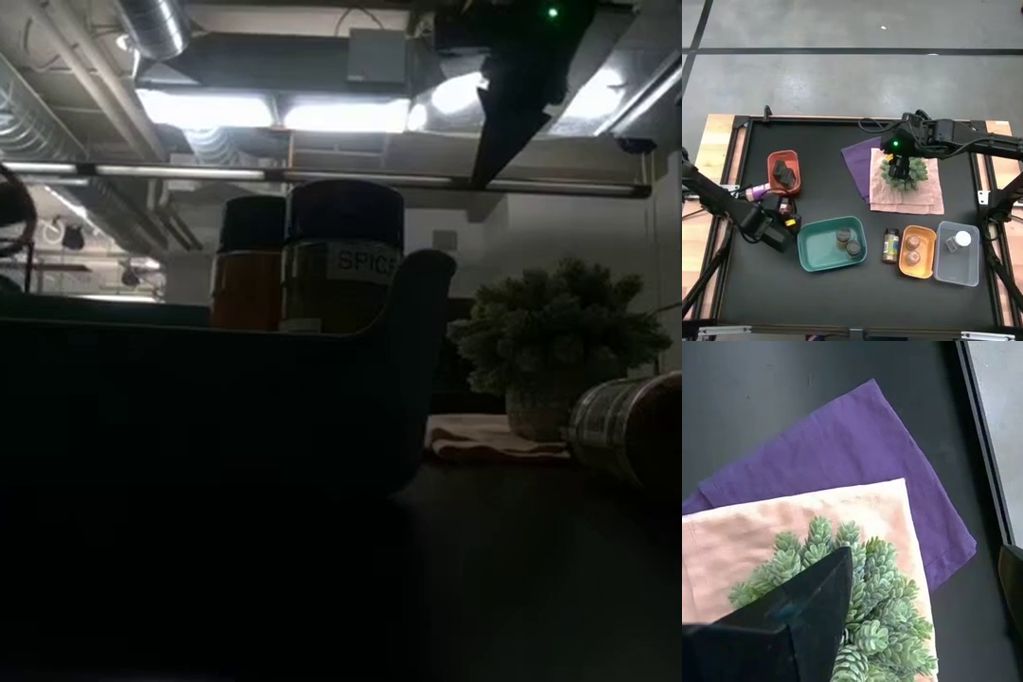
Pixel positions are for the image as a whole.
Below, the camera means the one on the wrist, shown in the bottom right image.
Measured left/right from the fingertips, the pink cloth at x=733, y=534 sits 6.0 in to the left.
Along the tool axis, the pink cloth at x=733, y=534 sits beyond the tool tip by 6.0 in.
